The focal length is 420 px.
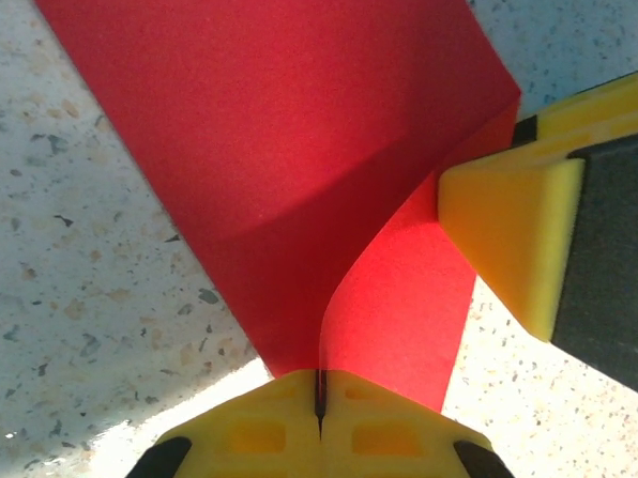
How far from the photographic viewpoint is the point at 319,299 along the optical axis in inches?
4.27

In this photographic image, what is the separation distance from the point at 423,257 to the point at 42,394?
9.7 centimetres

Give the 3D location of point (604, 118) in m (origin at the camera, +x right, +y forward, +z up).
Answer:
(0.067, 0.097, 0.028)

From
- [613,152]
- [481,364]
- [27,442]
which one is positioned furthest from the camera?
[481,364]

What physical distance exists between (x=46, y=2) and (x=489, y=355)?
0.152 meters

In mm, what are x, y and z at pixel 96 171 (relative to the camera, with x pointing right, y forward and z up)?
(-46, 85, 14)

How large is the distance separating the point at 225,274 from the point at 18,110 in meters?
0.052

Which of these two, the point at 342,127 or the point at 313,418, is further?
the point at 342,127

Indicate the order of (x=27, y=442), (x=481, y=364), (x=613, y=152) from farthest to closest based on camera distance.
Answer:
(x=481, y=364) > (x=27, y=442) > (x=613, y=152)

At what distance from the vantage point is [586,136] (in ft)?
0.252

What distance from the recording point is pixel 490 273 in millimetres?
88

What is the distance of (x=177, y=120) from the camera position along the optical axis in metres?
0.089

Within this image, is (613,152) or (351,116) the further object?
(351,116)

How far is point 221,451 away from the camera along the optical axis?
6.2 cm

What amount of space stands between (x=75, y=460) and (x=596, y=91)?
6.26 inches

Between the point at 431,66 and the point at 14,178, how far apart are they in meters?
0.101

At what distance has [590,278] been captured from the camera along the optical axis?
69 mm

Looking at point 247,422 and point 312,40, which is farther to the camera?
point 312,40

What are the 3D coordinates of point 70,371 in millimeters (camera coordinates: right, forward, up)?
(-54, 89, -29)

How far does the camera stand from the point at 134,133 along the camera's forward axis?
8.6cm

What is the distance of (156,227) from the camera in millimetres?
92

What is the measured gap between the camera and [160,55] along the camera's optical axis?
0.279 ft

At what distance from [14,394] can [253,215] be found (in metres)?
0.063
